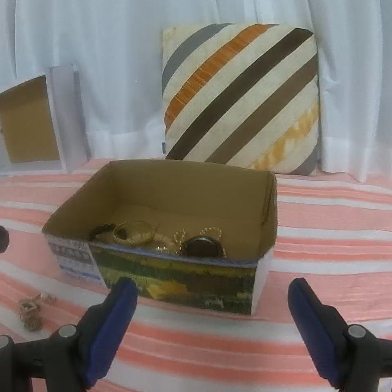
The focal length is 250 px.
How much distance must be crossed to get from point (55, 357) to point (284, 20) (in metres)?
0.70

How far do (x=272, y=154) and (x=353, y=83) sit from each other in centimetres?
26.7

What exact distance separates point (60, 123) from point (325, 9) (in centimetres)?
72.2

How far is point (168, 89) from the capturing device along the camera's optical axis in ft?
1.88

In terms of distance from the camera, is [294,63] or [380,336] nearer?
[380,336]

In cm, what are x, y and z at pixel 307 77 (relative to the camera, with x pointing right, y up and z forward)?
(25.0, 27.7, 49.2)

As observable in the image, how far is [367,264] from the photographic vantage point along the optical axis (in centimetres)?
29.3

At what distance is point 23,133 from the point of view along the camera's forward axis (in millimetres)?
748

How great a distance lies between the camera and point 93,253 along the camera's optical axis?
263mm

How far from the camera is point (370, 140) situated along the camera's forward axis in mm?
465

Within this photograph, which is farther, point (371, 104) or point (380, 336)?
point (371, 104)

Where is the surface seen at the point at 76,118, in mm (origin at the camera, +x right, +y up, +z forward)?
(-355, 231, 658)

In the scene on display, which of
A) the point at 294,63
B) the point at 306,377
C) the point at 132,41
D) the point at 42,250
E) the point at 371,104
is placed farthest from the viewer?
the point at 132,41

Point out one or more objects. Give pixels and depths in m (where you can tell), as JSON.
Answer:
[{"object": "dark watch", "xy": [202, 246], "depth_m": 0.300}, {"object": "open cardboard box", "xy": [269, 211]}]

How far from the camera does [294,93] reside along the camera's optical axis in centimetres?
50.1

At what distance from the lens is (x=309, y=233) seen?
37.5 cm

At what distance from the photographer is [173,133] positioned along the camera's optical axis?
598mm

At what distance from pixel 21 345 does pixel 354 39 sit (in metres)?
0.67
